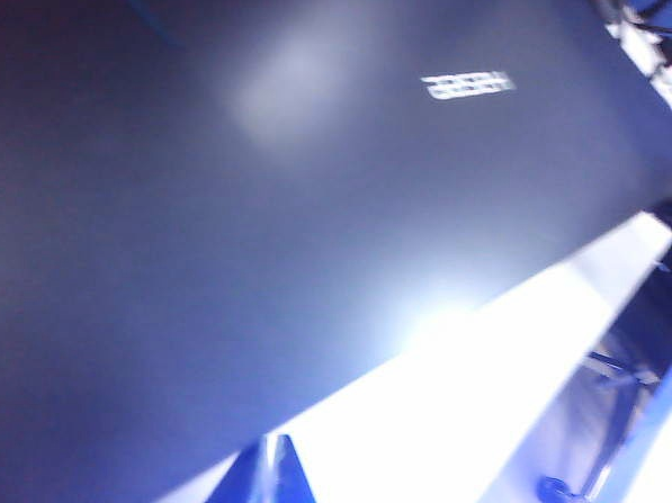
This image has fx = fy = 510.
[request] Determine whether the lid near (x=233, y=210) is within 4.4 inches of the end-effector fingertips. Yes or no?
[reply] Yes.
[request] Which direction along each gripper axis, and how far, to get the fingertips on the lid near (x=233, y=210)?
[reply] Left: 0.4 inches / up: 1.1 inches / forward: 1.5 inches.
